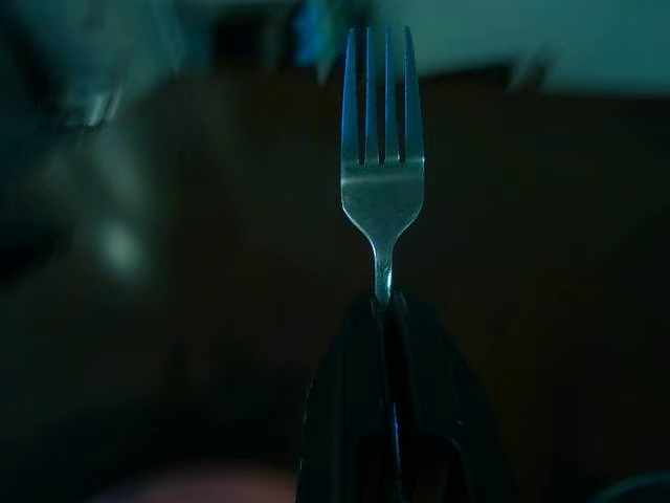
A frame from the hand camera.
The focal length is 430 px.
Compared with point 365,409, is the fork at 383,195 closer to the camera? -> nope
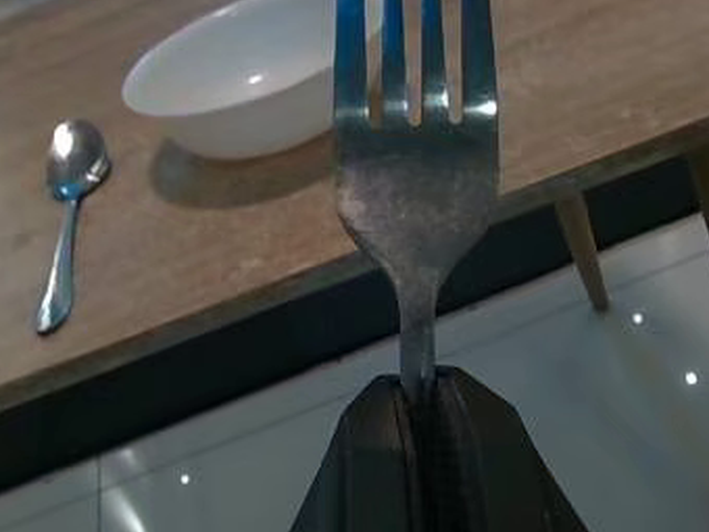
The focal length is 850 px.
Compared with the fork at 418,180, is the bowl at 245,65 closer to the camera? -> nope
